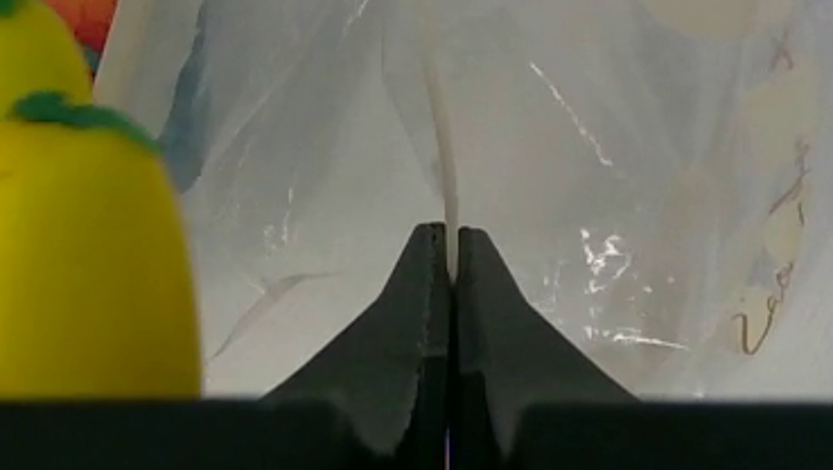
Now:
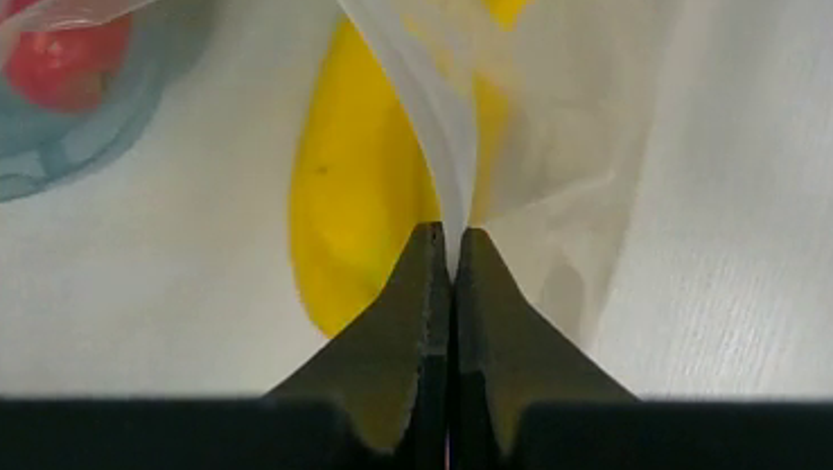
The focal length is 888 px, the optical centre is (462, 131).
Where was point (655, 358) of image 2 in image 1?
out of view
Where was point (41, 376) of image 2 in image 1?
out of view
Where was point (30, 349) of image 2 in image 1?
out of view
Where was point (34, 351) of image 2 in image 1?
out of view
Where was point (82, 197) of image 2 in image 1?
hidden
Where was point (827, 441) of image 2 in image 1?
on the gripper
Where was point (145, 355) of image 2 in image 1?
out of view
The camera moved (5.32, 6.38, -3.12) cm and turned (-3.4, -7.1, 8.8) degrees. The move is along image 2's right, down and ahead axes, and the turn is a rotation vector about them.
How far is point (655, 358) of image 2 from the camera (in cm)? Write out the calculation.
Same point in image 1: out of view, so can't triangulate
Depth by eye ≈ 37.0 cm
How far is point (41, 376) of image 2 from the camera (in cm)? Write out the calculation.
Same point in image 1: out of view, so can't triangulate
Depth by eye ≈ 47.7 cm
